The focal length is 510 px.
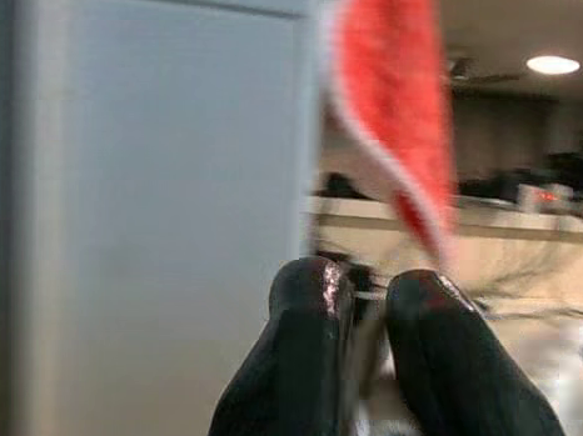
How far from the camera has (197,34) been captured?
0.280 m

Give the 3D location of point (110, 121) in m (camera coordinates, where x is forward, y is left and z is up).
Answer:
(0.275, 0.094, 0.050)

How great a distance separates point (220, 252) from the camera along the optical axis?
0.291 meters

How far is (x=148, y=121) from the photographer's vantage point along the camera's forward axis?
0.913ft

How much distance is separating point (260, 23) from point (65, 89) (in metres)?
0.108

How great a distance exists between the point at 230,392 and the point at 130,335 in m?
0.240

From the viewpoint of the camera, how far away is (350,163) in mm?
453

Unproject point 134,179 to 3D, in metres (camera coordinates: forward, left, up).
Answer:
(0.280, 0.084, 0.020)

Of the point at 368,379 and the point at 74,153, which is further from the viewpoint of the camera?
the point at 74,153

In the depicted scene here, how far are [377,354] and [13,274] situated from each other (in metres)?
0.242

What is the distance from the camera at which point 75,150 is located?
27.2 centimetres

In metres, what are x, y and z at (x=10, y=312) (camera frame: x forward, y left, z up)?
(0.267, 0.143, -0.049)

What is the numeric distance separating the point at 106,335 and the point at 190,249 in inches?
2.59

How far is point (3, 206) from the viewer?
0.261m

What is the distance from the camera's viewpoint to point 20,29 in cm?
26.3

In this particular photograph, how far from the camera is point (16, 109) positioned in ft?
0.856

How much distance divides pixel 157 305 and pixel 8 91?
0.428 ft

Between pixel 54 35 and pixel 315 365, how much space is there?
0.262 m

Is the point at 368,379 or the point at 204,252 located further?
the point at 204,252

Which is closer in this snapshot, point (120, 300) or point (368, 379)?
point (368, 379)

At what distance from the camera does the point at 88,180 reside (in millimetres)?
276
